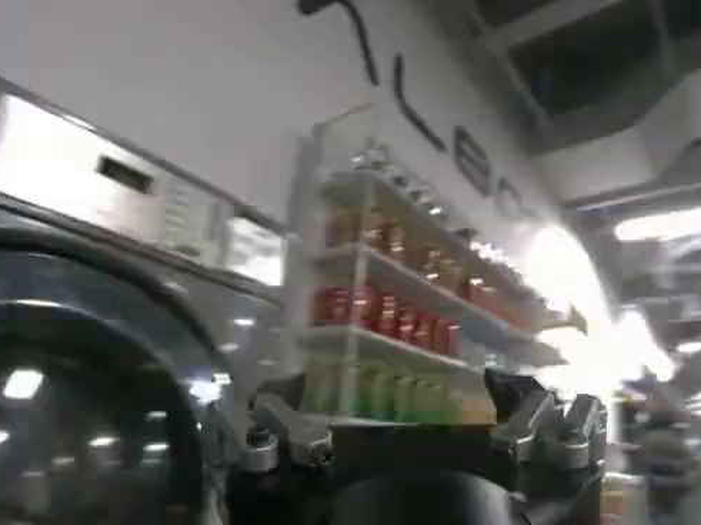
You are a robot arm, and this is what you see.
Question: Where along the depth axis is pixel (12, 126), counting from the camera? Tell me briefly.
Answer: About 0.53 m.

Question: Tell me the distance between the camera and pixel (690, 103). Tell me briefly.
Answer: Roughly 3.38 m.

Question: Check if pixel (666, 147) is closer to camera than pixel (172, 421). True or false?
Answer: false

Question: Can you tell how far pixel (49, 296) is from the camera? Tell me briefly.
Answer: Somewhere near 0.54 m.

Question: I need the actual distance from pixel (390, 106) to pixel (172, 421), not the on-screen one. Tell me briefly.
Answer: Roughly 2.39 m.

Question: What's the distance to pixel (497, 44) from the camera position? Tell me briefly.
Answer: Approximately 3.52 m.

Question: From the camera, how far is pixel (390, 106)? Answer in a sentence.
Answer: I'd estimate 2.70 m.

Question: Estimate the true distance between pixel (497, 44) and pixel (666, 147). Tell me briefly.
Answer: Just about 1.75 m.

